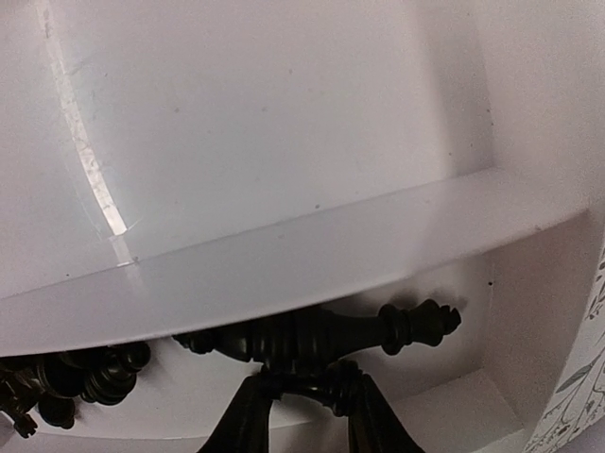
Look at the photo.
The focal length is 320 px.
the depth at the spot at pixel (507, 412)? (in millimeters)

80 mm

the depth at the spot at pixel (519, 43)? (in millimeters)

48 mm

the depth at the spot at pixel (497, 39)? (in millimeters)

54 mm

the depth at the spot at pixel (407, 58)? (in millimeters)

62 mm

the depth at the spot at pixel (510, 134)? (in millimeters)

62 mm

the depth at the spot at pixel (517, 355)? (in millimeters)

76 mm

